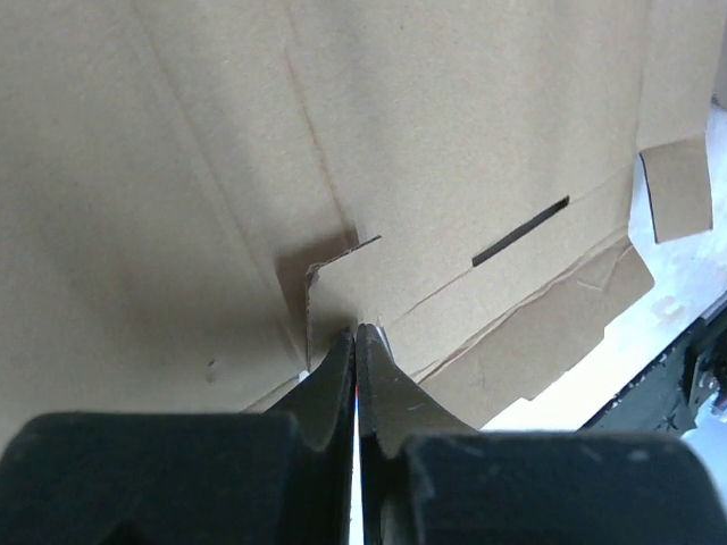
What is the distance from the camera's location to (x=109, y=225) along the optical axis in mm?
105

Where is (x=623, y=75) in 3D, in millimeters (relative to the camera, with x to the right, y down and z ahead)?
(97, -74, 183)

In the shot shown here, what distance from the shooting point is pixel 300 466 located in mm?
38

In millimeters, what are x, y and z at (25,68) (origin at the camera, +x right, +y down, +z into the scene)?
(-61, -37, 87)

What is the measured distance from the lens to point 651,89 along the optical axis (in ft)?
0.642

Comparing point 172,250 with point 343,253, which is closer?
point 172,250

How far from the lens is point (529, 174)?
17.4cm

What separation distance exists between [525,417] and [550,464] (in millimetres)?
232

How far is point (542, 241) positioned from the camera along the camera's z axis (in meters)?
0.191

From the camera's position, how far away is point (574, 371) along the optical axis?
10.22 inches

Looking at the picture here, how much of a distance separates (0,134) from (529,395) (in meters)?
0.194

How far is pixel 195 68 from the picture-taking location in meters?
0.103

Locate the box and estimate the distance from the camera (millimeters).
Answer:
[209, 136], 109 millimeters

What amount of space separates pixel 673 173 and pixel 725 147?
0.083 meters

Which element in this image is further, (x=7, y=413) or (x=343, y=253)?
(x=343, y=253)

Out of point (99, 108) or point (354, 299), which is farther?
point (354, 299)

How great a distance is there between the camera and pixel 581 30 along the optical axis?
162 millimetres

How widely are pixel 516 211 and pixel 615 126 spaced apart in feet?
0.192
